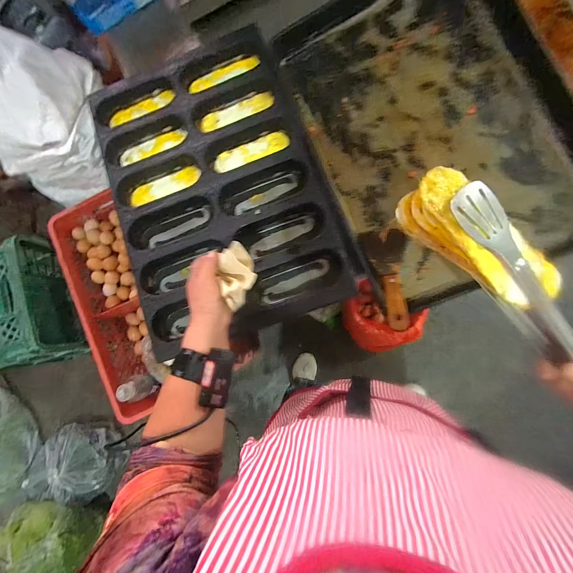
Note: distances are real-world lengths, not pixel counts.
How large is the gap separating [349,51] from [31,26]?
0.947m

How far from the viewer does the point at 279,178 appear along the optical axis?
57.0cm

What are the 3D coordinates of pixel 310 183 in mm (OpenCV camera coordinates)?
(47, -201, 542)

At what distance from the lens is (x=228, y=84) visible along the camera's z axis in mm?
592

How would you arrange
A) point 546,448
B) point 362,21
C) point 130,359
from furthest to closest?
point 546,448, point 130,359, point 362,21

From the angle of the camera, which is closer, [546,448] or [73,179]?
[73,179]

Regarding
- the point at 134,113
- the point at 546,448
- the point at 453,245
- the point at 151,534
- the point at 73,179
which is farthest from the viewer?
the point at 546,448

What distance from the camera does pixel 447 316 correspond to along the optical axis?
50.81 inches

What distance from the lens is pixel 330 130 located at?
0.570 metres

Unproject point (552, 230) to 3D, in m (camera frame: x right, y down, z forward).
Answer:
(0.466, -0.099, 0.485)

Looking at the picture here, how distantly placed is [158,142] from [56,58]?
399 millimetres

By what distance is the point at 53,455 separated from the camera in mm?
1134

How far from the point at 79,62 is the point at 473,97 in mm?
1000

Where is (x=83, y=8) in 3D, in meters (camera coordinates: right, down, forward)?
(-0.472, -0.648, 0.645)

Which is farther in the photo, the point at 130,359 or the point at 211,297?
the point at 130,359

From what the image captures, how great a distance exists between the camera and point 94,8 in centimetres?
65.6

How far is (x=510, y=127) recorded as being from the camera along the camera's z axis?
0.489 metres

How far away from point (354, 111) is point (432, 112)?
0.146 m

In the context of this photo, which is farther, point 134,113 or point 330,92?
point 134,113

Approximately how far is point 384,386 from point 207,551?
0.377m

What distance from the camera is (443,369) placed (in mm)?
1206

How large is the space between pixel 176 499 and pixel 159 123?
682 millimetres

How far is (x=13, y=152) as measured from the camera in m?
0.694
